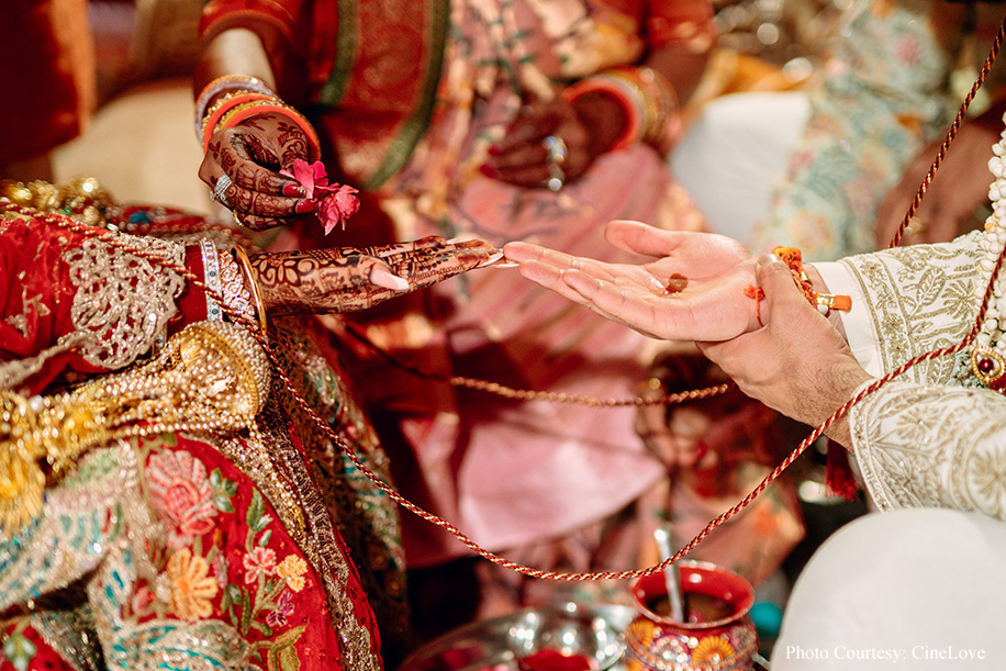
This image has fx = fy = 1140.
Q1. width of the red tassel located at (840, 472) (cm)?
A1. My estimate is 2 cm.

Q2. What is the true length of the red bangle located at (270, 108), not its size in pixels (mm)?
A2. Around 68 mm, longest side.

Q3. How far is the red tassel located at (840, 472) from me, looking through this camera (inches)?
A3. I'd estimate 34 in.

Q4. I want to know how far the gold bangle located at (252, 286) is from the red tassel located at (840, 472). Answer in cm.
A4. They're about 45 cm apart.

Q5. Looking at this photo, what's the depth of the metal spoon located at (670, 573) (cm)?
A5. Somewhere near 90 cm.

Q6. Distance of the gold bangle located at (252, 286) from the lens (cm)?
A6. The camera is 77 cm from the gold bangle located at (252, 286).

